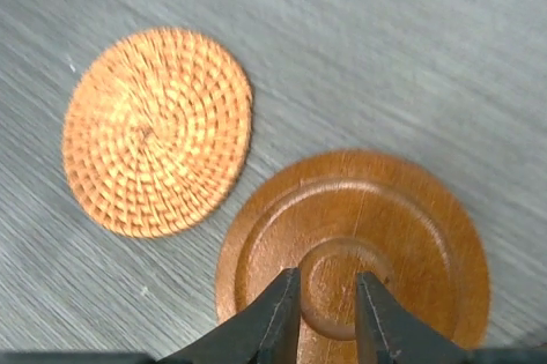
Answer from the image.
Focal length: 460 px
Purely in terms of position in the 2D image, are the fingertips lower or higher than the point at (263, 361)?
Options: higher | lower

higher

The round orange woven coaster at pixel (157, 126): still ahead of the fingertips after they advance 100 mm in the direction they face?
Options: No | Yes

No

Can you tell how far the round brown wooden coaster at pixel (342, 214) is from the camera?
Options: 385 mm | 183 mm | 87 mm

183 mm

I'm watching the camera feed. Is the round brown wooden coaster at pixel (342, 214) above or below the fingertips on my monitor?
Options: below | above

above

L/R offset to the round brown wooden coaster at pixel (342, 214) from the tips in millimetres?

Right 6 mm

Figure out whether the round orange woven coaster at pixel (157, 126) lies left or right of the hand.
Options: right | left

left

